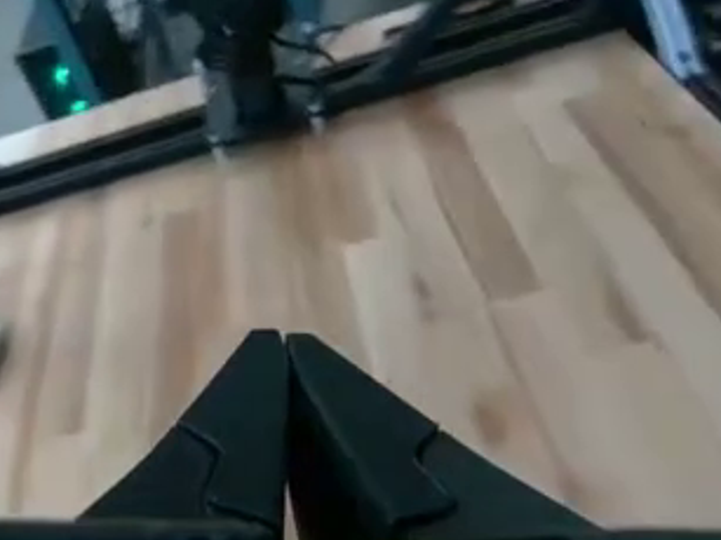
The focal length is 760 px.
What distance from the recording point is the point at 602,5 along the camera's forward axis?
80.3cm

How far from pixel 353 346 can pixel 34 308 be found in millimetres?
327

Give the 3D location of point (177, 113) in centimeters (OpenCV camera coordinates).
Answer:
(-21.6, -18.5, 87.4)

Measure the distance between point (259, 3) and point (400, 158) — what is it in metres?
0.207

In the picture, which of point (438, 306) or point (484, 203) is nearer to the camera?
point (438, 306)

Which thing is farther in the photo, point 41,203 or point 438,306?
point 41,203

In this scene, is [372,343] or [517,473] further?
[372,343]

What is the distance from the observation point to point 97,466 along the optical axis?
547mm

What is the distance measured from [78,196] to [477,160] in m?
0.435

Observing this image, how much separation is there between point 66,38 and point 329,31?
1.216 metres

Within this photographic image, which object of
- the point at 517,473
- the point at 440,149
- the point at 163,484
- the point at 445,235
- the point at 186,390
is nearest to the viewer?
the point at 163,484

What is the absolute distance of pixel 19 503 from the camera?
0.533 meters

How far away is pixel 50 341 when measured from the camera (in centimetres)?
65.4

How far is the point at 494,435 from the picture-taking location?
509 mm

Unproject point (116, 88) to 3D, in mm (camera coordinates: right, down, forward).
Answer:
(-697, -523, 2082)

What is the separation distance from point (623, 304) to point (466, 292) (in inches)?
4.17

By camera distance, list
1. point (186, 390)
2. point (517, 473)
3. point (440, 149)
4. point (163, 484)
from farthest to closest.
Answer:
point (440, 149) → point (186, 390) → point (517, 473) → point (163, 484)

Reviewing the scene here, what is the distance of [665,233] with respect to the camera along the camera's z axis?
60.6 cm

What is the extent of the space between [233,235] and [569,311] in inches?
11.97

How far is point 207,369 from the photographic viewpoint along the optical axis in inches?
23.41

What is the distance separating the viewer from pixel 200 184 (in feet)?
2.583

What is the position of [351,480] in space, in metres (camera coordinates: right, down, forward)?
(-0.001, 0.020, 0.073)

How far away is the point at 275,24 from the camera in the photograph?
2.528 feet
